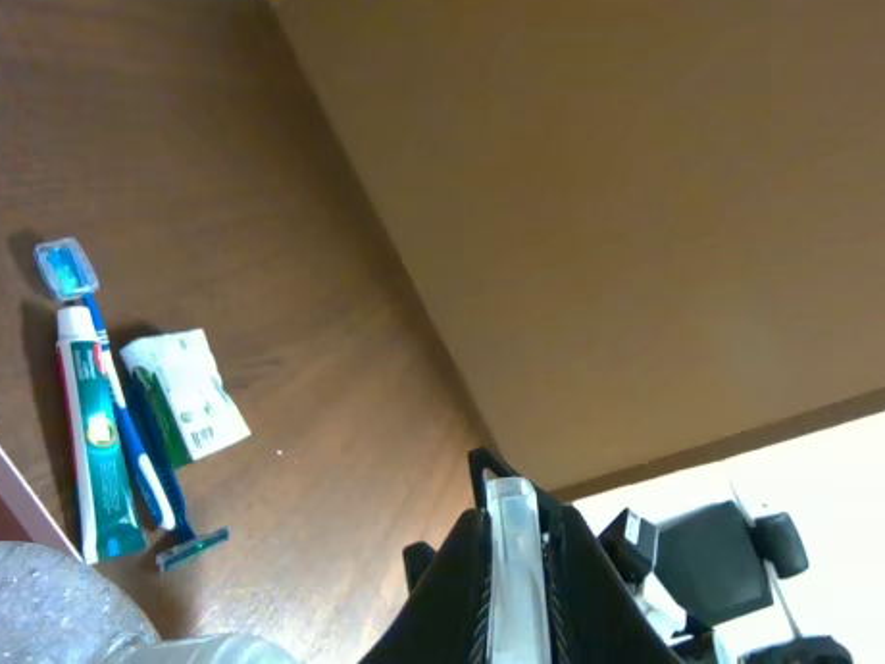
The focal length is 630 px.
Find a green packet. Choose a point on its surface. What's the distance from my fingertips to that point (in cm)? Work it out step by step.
Where the fingertips would meet: at (520, 539), depth ≈ 9.5 cm
Green packet: at (168, 358), depth ≈ 40.4 cm
Forward = object depth - fingertip depth = 40.4 - 9.5 = 30.9 cm
Right of the fingertips ≈ -23.2 cm
Down from the fingertips ≈ -0.8 cm
Total distance = √(forward² + right² + down²) = √(30.9² + (-23.2)² + (-0.8)²) = 38.6 cm
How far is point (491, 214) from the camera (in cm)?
87.2
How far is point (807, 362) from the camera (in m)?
0.85
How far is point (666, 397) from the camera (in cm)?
90.4
